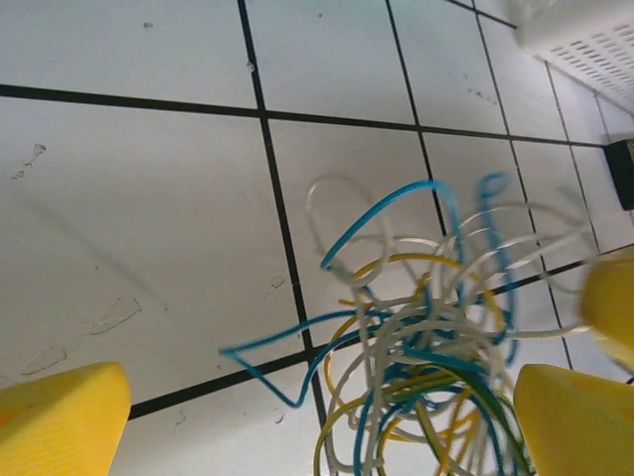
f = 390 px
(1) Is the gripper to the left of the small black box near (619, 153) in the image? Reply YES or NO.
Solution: YES
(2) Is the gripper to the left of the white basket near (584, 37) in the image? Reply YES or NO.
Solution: YES
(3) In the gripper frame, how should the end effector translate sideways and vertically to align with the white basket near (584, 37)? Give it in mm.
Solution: Go 197 mm to the right and 79 mm up.
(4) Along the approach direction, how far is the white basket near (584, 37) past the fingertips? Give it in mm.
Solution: 256 mm along the approach axis.
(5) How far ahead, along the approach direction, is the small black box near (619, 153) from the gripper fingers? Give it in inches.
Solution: About 12 in, forward only.
